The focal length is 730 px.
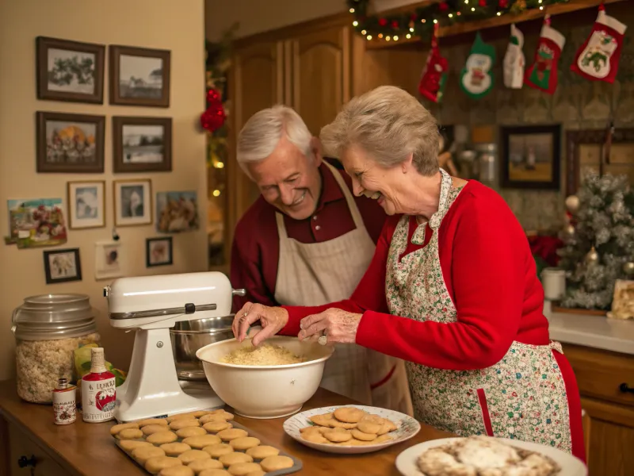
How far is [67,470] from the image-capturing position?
1525 mm

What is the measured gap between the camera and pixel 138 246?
98.6 inches

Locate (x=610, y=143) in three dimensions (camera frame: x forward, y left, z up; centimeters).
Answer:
(308, -124, 40)

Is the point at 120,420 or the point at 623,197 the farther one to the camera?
the point at 623,197

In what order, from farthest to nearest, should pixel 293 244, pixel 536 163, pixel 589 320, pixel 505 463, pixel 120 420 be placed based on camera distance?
pixel 536 163
pixel 589 320
pixel 293 244
pixel 120 420
pixel 505 463

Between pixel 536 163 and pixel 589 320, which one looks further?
pixel 536 163

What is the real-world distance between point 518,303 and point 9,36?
165 centimetres

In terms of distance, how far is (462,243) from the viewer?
1.56 m

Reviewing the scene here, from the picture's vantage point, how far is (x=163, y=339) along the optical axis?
1.75 metres

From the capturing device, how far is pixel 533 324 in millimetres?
1663

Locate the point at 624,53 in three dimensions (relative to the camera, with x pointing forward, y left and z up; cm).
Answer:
(303, -128, 77)

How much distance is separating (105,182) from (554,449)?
167 cm

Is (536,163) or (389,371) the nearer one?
(389,371)

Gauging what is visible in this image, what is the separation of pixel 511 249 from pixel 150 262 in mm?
1410

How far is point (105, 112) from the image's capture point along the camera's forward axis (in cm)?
239

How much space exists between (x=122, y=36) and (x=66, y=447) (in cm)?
140

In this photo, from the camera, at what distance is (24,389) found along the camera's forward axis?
1.88m

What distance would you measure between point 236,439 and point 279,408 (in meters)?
0.18

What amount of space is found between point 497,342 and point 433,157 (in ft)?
1.48

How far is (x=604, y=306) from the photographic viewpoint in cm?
280

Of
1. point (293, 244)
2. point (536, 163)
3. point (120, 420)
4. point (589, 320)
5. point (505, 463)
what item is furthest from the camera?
point (536, 163)

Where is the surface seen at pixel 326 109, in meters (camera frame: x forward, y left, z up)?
(3.93, -0.05, 0.69)

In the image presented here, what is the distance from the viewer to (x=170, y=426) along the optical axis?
1.61 metres
